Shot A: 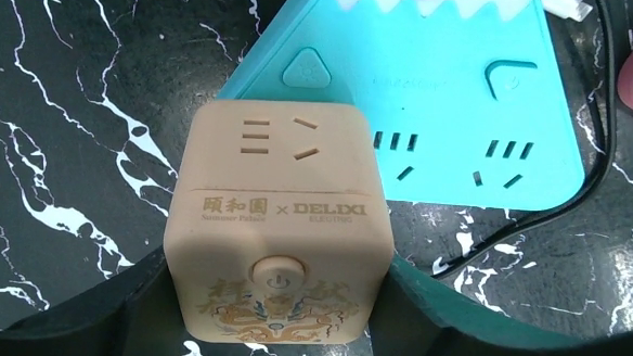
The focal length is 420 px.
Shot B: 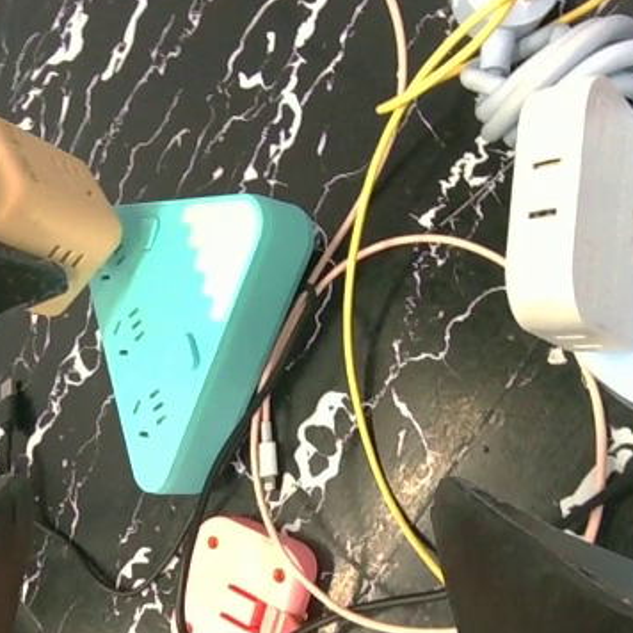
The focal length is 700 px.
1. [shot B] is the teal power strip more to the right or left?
left
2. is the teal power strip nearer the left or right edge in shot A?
right
